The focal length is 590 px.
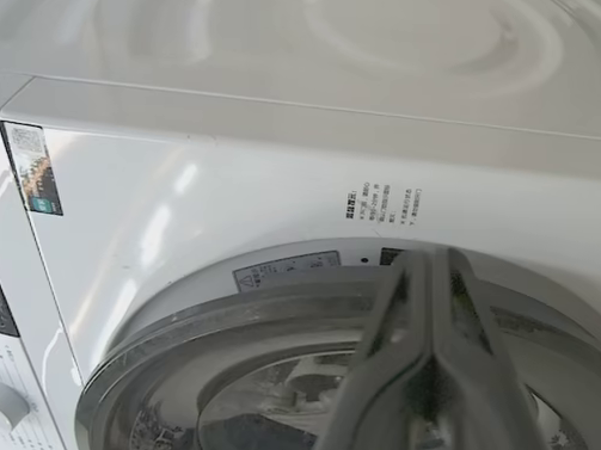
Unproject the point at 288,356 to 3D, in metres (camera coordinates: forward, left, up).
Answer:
(0.451, 0.008, -0.100)

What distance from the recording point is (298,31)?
505 mm

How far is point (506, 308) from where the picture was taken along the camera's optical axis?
36.7cm

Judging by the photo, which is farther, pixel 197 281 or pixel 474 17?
pixel 474 17

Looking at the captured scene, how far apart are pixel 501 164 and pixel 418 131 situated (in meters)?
0.059

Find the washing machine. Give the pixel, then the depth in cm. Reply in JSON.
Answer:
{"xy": [425, 63], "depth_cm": 46.4}

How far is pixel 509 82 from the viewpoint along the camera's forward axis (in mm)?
441

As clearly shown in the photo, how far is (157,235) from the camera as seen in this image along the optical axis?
0.431 m

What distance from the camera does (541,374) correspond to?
1.285 ft

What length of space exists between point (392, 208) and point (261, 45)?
0.185 meters

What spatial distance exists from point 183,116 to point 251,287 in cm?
12.0

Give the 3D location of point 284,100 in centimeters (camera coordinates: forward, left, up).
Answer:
(40.9, 1.0, 8.5)

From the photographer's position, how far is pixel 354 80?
434 mm

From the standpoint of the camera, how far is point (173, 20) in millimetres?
507

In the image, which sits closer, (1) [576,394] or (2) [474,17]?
(1) [576,394]

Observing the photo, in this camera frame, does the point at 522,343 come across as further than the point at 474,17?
No

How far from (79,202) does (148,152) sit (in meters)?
0.068

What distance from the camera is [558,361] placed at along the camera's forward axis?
380mm
